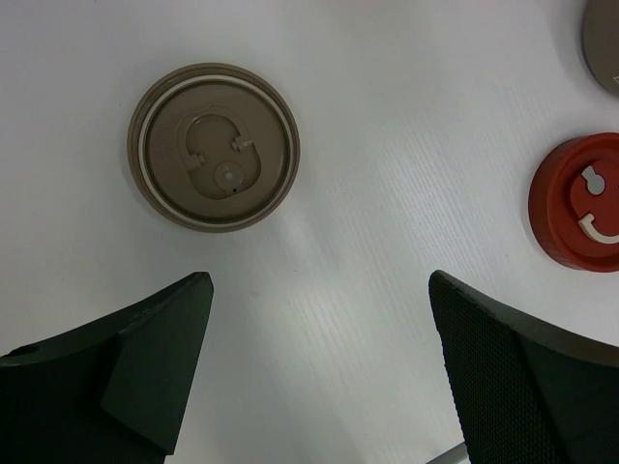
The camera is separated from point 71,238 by 10.1 in.
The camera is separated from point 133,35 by 10.1 in.
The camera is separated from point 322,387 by 11.4 in.
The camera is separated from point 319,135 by 11.0 in.
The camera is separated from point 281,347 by 11.2 in.
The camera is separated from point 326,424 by 11.5 in.
